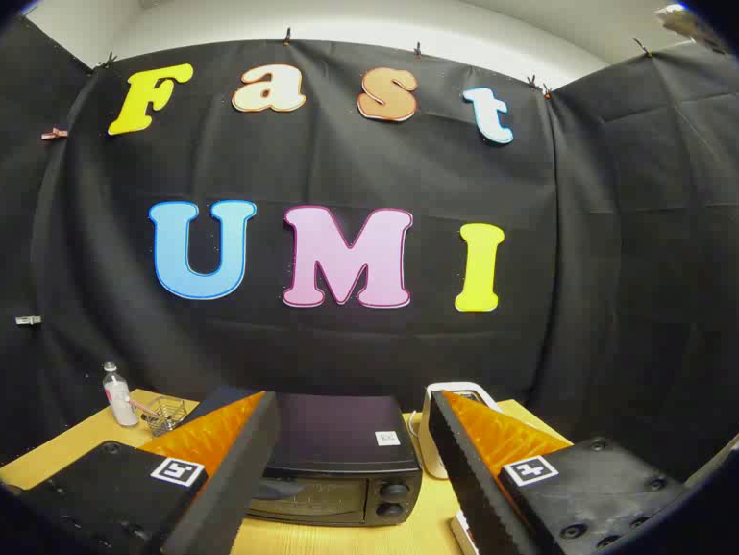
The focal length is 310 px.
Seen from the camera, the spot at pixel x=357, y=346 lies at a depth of 88.4 cm.
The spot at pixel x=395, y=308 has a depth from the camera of 91.2 cm.
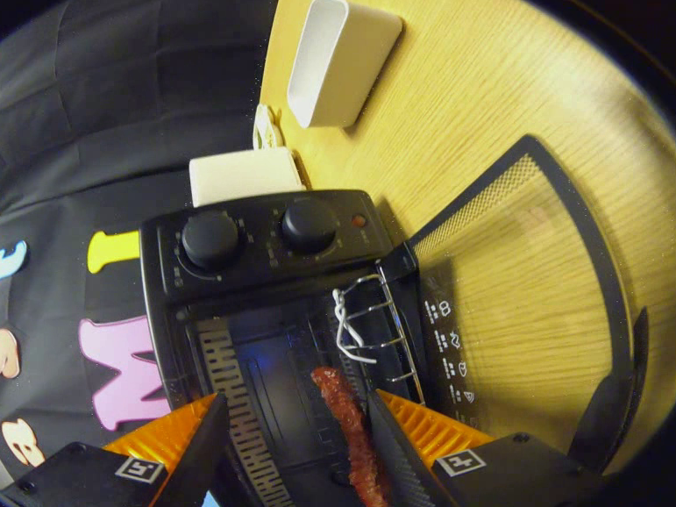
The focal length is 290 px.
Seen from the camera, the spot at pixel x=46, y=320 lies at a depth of 53.0 cm.
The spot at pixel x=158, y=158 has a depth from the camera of 87.4 cm.
